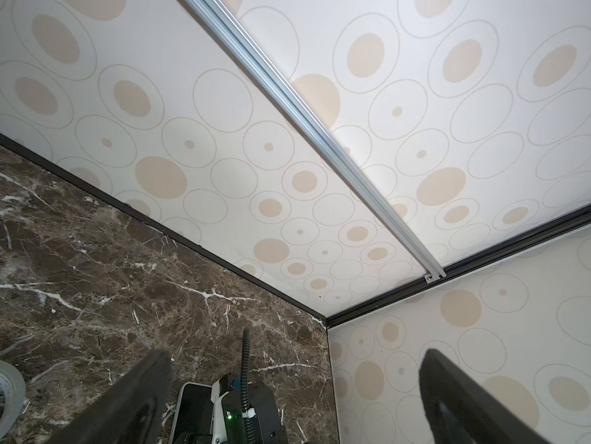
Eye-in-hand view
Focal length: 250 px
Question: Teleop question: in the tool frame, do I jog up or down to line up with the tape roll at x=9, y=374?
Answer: down

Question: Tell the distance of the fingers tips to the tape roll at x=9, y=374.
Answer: 0.413 meters

